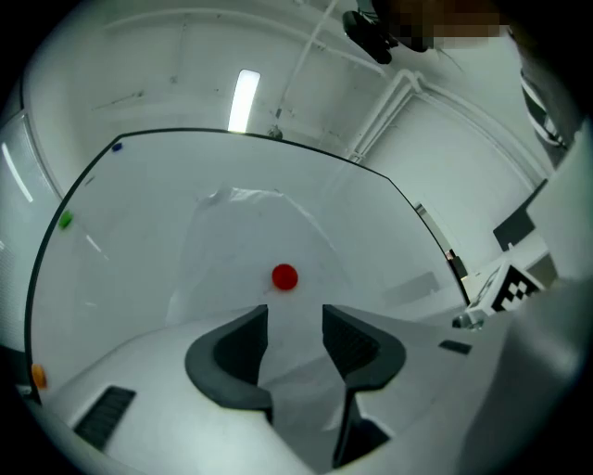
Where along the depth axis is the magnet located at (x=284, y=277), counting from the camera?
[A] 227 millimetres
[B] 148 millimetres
B
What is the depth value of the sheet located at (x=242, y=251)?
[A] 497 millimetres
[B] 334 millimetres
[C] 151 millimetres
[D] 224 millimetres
C
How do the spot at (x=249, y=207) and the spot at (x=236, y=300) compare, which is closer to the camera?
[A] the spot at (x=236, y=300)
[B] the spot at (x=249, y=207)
A
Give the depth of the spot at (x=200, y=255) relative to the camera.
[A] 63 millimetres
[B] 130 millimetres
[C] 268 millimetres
B
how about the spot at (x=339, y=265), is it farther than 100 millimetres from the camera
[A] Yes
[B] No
A
